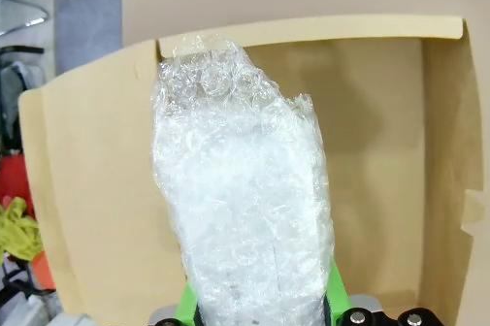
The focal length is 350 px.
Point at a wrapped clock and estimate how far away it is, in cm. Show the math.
Location: (240, 222)
Edges: (175, 231), (329, 210)
Size in the image = sqrt((329 - 175)^2 + (231 - 210)^2) = 155 px
Real size ≈ 5.2 cm
Depth = focal length * real size / size in the image = 350 * 5.2 / 155 = 11.7 cm
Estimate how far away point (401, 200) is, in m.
0.278
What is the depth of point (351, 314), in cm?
10.5
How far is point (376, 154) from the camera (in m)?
0.272
